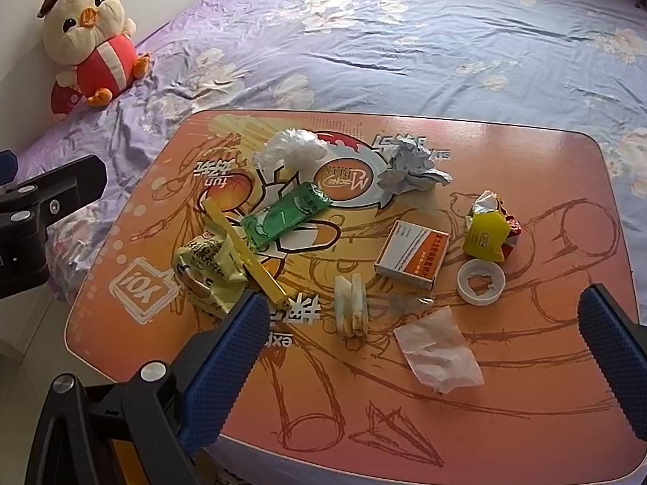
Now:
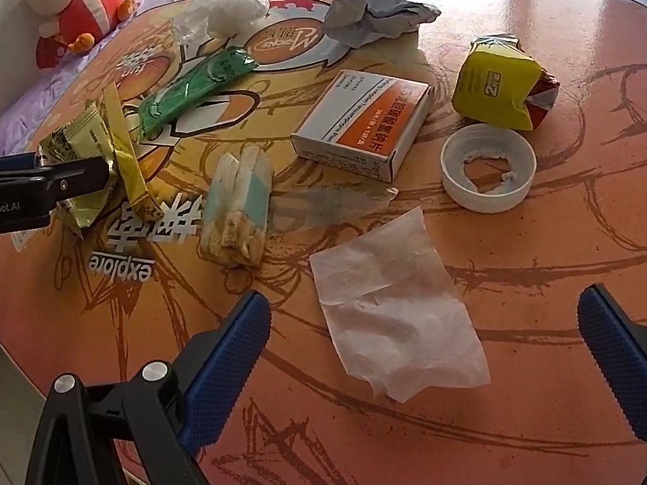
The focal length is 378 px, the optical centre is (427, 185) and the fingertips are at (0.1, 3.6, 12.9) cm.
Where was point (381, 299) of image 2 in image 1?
[432, 349]
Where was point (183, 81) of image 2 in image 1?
[277, 209]
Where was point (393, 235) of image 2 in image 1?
[436, 319]
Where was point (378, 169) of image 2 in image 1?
[425, 286]
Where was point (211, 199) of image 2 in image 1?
[337, 303]
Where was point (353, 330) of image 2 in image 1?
[421, 364]
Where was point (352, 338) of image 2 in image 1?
[421, 367]
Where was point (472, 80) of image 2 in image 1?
[473, 238]
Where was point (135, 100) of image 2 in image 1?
[231, 213]
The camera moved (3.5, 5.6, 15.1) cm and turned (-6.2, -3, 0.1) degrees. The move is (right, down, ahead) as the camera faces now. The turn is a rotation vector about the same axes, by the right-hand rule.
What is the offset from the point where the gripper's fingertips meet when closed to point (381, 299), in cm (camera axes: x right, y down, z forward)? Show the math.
Match in image 1: (432, 349)
Lens distortion: small
Corrected for the turn = (432, 349) rotated by (6.2, 3, -0.1) degrees = (451, 303)
Parallax in x = 451 - 381 = 70 px
Pixels from centre = 451 - 427 = 24 px
Depth = (focal length * move right - pixels from centre * move ahead) / parallax = (378 * 3.5 - 24 * 15.1) / 70 = (1323 - 362.4) / 70 = 960.6 / 70 = 13.7 cm
Right of the camera ≈ -1.7 cm
Down from the camera ≈ 4.3 cm
Offset = (right, down, depth) - fingertips = (-1.7, 4.3, 13.7) - (0.1, 3.6, 12.9) = (-1.8, 0.7, 0.8) cm
Would the fingertips close on that exact spot? maybe
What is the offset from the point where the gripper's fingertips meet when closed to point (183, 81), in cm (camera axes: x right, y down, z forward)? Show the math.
Match in image 1: (277, 209)
Lens distortion: too large to triangulate
Estimated depth ≈ 20.8 cm
Right of the camera ≈ -16.4 cm
Down from the camera ≈ -6.9 cm
Offset = (right, down, depth) - fingertips = (-16.4, -6.9, 20.8) - (0.1, 3.6, 12.9) = (-16.5, -10.5, 7.9) cm
Would the fingertips close on that exact spot? no
